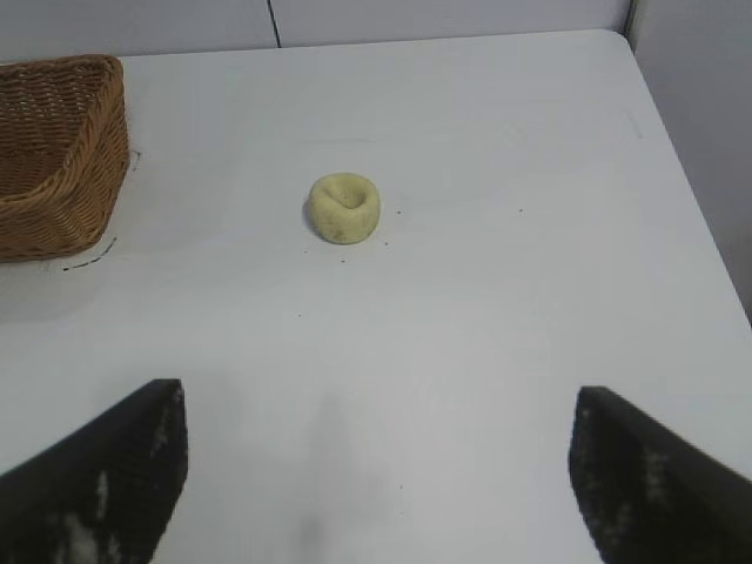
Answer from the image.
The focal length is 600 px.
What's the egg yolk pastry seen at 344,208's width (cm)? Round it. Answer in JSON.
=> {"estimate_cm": 6}
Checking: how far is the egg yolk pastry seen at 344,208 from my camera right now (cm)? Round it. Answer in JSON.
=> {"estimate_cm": 46}
